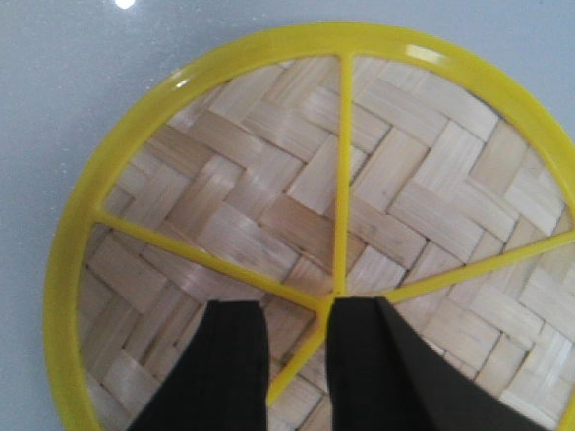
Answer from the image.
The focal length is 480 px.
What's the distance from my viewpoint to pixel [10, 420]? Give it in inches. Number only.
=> 7.9
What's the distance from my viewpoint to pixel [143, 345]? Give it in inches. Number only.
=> 6.8
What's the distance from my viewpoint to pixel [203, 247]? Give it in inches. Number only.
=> 6.7
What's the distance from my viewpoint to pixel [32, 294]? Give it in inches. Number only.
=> 8.0
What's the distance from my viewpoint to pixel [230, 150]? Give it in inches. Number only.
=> 7.0
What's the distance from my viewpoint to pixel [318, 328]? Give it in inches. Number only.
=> 6.4
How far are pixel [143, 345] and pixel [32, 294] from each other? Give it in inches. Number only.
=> 2.4
